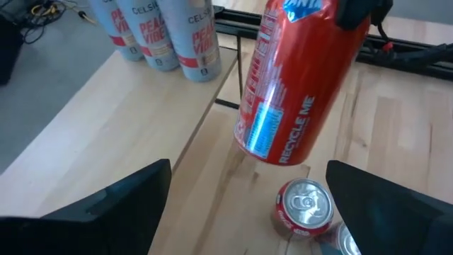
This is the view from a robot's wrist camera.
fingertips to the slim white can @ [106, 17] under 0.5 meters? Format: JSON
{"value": true}

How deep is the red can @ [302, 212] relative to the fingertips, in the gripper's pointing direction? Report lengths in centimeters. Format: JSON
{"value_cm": 10.6}

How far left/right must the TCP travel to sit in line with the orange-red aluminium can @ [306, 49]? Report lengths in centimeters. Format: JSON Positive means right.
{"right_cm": 3.4}

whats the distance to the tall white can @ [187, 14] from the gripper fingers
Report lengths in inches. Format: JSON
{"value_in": 7.5}

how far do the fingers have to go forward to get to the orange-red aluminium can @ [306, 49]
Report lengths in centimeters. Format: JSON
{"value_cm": 4.0}

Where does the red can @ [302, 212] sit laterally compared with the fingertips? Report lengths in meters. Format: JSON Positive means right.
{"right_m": 0.070}

